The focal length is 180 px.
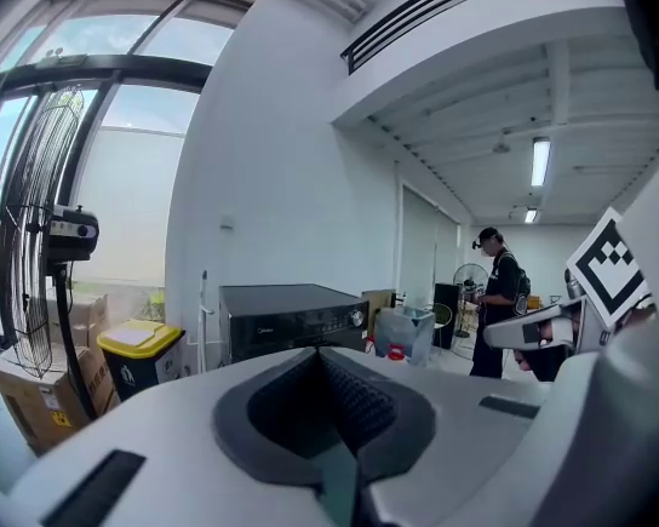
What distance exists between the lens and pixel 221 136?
38.20 inches

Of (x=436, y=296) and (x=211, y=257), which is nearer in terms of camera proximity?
(x=211, y=257)

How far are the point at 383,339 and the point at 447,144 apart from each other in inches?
99.92

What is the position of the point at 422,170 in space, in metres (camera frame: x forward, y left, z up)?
(2.540, -1.477, 1.455)

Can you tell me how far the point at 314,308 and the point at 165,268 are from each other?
95.7 centimetres

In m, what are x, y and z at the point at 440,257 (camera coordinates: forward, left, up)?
(3.642, -2.389, 0.122)

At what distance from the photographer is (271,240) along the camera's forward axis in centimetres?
127.4

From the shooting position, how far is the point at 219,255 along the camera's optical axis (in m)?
1.059

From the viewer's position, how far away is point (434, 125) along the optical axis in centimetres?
161.8

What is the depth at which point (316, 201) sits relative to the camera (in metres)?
1.490

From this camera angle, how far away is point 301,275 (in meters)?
1.439

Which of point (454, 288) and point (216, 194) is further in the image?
point (454, 288)

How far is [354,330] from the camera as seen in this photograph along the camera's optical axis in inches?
29.85

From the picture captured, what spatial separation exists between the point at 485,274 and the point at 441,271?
0.924m

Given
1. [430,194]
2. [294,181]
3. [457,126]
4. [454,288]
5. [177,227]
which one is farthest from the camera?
[430,194]

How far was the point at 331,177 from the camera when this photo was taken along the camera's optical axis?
1563 mm

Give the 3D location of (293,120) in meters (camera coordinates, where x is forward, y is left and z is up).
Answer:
(1.281, 0.284, 1.213)

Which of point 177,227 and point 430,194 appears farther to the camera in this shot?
point 430,194

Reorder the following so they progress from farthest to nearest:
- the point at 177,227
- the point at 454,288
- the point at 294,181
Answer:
the point at 454,288 > the point at 294,181 > the point at 177,227

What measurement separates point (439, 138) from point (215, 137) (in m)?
2.416

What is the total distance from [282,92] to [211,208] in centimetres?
120.1

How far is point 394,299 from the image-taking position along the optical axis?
6.953ft

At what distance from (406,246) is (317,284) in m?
1.722
